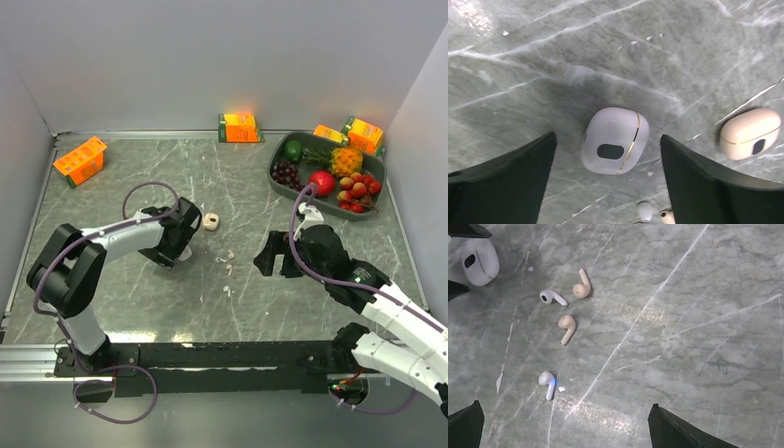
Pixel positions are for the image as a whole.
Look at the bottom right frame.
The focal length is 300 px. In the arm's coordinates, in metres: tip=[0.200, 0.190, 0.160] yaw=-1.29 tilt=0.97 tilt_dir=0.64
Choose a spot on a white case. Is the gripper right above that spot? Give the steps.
White case: pixel (480, 263)
Going straight down, the gripper lands at: (644, 395)
Error right in the image ≈ -0.193 m
Error up in the image ≈ 0.156 m
Image right, in the arm's axes = (cos(yaw), sin(yaw)) = (cos(-1.29), sin(-1.29)) = (0.277, -0.961)
Image up, in the arm's axes = (-sin(yaw), cos(yaw)) = (0.961, 0.277)
Move = error right · image right + error up · image up = -0.193 · (0.277, -0.961) + 0.156 · (0.961, 0.277) = (0.096, 0.229) m
Target = tip + move = (0.200, 0.190) + (0.096, 0.229) = (0.296, 0.419) m
Distance to move = √(0.096² + 0.229²) = 0.248 m
Lined up (within 0.02 m)? 0.248 ≥ 0.02, so no
